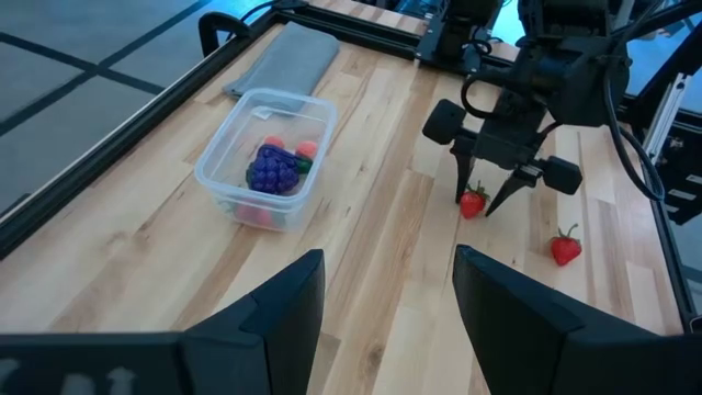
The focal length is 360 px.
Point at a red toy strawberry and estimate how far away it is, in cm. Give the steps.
Pixel: (474, 199)
Opposite edges: (461, 211), (483, 189)
Span in pixels = √((483 − 461)² + (211 − 189)²) = 31 px
Physical span ≈ 4.3 cm
Distance = focal length × physical span / span in pixels = 360 × 4.3 / 31 = 49.9 cm
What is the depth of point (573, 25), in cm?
34.8
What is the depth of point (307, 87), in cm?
60.2
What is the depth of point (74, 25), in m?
2.252
